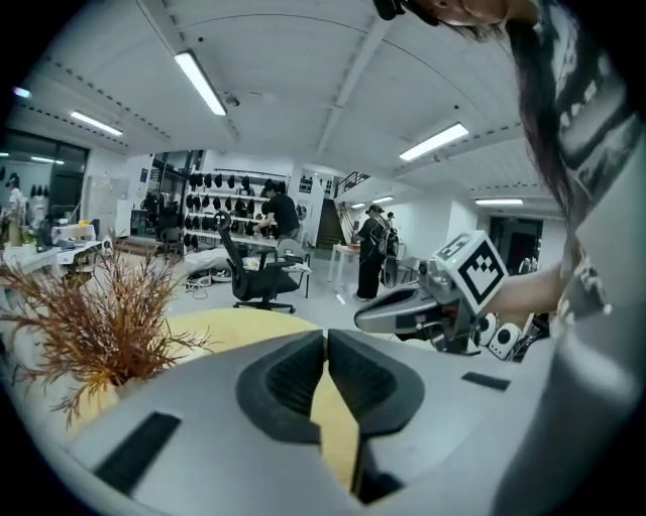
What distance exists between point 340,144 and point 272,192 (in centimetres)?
173.1

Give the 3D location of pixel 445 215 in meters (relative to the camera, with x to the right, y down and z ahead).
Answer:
(3.001, -1.005, 3.085)

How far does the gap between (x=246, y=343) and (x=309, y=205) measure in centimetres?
488.7

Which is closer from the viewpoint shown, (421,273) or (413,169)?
(421,273)

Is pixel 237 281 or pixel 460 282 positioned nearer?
pixel 460 282

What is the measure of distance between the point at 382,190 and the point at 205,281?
16.730 feet

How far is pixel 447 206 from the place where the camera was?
3022 mm

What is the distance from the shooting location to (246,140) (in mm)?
2723

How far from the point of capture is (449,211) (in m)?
2.982

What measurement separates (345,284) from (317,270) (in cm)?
86.7

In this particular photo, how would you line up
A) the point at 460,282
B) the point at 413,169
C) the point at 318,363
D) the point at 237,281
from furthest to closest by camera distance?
1. the point at 413,169
2. the point at 237,281
3. the point at 460,282
4. the point at 318,363

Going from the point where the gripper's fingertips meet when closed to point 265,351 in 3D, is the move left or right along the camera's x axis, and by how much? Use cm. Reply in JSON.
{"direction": "left", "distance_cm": 3.7}

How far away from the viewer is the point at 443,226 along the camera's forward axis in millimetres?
3139

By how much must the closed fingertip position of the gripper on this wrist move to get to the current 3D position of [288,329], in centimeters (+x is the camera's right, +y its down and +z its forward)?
(-10.8, 15.5, 29.0)

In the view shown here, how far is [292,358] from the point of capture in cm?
7.0

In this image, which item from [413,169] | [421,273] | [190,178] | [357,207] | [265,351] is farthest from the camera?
[357,207]

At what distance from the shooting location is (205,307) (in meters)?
1.387

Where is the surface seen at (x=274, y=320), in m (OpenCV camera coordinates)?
(-0.149, 0.196, 0.424)

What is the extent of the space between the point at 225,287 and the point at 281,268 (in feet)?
4.301

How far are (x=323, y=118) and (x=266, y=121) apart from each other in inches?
41.28

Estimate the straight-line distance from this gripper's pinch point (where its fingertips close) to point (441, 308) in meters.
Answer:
0.130

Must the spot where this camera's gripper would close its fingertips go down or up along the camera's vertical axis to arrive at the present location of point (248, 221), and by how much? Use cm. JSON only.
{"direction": "up", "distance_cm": 70.4}

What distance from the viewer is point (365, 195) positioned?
4692 mm

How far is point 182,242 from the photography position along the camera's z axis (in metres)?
2.408

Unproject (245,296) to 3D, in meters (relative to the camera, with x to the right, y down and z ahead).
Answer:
(-0.654, 0.346, 1.175)

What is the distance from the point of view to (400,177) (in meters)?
3.325

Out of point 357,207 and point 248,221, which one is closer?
point 248,221
